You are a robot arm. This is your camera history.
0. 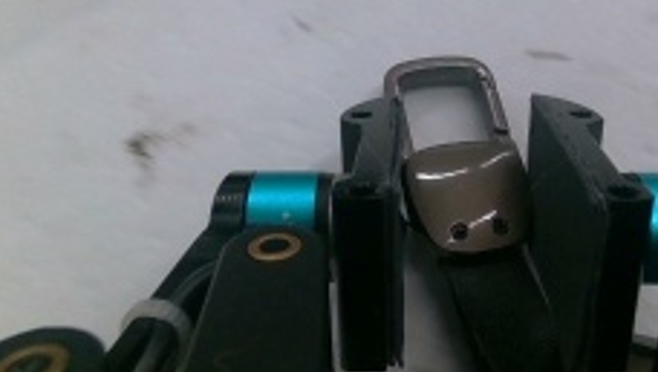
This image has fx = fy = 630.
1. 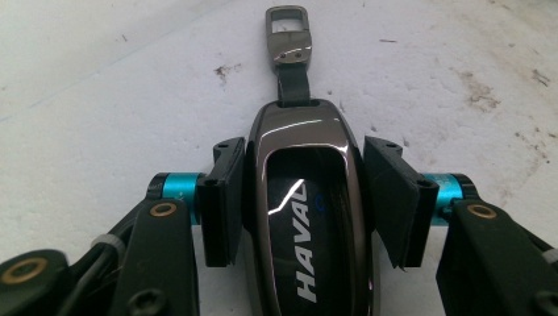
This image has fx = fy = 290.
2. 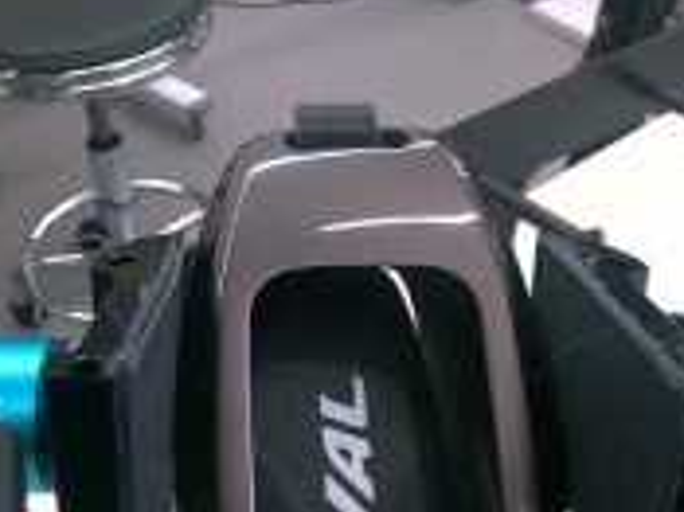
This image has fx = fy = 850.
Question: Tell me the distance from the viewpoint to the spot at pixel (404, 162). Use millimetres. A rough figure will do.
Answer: about 111 mm

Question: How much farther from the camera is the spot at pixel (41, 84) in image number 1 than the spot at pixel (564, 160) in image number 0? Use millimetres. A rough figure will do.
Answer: 54 mm

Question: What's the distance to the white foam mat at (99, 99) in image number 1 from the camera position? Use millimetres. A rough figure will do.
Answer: about 131 mm

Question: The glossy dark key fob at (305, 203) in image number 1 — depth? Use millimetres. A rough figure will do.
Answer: about 85 mm

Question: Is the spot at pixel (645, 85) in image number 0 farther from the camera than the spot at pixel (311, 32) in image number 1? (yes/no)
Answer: no

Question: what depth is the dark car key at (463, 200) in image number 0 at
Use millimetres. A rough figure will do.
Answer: about 96 mm

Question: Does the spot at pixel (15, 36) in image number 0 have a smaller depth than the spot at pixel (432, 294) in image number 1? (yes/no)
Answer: no

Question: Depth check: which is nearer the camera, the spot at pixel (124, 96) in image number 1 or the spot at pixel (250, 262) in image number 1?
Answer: the spot at pixel (250, 262) in image number 1

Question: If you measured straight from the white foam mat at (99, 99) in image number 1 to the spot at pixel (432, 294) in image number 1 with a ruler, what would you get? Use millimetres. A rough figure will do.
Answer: about 157 mm

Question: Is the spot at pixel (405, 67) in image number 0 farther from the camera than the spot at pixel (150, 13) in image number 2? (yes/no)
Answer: no

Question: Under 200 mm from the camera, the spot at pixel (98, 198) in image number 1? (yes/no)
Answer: yes

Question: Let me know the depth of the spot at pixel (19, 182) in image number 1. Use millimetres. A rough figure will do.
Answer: about 114 mm

